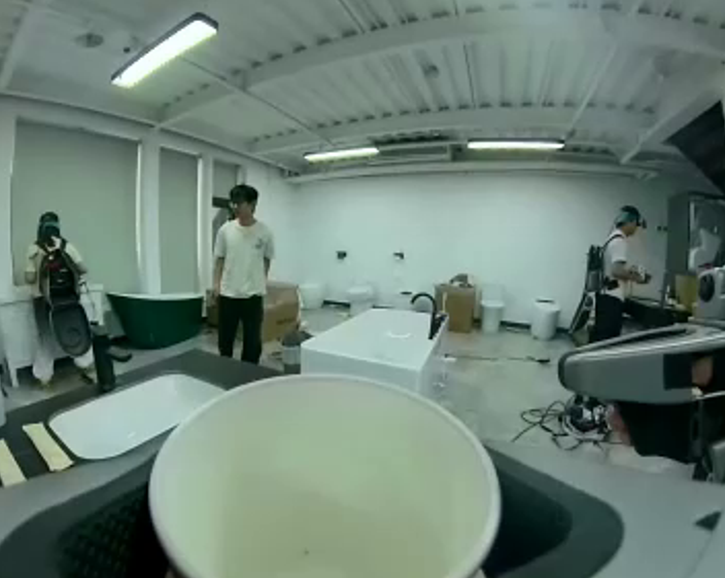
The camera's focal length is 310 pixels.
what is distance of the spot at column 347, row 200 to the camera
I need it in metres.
5.29 meters.
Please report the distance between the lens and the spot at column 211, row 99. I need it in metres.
2.54 meters.
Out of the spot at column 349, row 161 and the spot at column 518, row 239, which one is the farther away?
The spot at column 349, row 161.
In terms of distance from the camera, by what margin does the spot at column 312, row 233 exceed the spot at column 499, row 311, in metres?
1.39 meters.
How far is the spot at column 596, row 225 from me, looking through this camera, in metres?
3.96 meters.
